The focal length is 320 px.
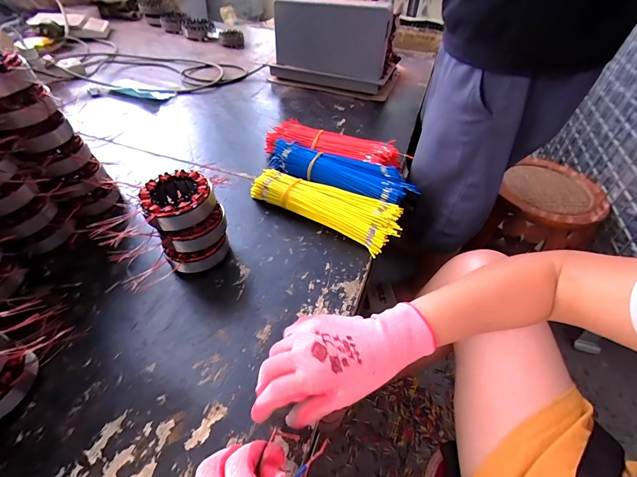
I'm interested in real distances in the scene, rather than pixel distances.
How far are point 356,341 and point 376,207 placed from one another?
0.268m

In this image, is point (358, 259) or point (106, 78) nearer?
point (358, 259)

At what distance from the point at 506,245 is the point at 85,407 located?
1331 millimetres

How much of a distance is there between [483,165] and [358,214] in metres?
0.245

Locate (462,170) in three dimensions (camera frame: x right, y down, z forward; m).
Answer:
(0.253, -0.119, 0.561)

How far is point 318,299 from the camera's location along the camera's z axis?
42.6cm

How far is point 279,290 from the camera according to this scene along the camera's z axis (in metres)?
0.436

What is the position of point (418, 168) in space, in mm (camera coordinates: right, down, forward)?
(191, -135, 617)

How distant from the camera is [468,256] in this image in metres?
0.526

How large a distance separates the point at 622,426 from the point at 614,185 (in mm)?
653

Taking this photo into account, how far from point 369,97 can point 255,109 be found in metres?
0.303

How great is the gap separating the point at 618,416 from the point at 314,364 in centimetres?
108.7

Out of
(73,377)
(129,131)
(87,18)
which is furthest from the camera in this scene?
(87,18)

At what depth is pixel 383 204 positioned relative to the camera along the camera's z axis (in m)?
0.512

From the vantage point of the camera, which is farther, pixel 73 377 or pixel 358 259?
pixel 358 259

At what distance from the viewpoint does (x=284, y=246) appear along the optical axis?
19.37 inches

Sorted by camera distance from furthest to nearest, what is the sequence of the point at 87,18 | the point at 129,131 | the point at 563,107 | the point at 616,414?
the point at 87,18
the point at 616,414
the point at 129,131
the point at 563,107

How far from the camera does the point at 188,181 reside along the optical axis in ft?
1.388

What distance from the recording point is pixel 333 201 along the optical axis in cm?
51.1

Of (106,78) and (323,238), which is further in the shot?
(106,78)

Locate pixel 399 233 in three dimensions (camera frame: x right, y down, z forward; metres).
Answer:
(0.122, -0.007, 0.487)

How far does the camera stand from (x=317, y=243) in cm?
49.6

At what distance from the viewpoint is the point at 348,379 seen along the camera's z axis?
0.270 meters
